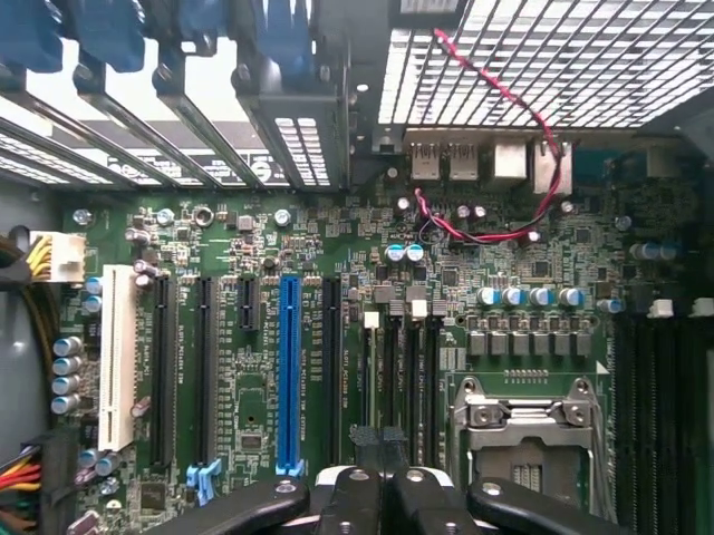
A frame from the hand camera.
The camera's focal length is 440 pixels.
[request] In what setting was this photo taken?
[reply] Inside an open computer case.
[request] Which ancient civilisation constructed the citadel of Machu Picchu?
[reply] The Inca civilisation constructed Machu Picchu.
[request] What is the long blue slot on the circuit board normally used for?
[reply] Connecting an expansion card.
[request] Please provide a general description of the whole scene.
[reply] The photo looks into an open computer case containing a green circuit board with several long expansion slots, including a blue one and a white one. A red and black twisted cable hangs near a perforated metal panel at the top, and a metal-framed processor socket sits at the lower right. Dark gripper parts are visible at the bottom edge.
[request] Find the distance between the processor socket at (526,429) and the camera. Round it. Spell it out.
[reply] Eight inches
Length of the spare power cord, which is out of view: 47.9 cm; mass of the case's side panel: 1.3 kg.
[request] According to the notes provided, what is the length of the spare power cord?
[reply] The spare power cord is 47.9 cm long.
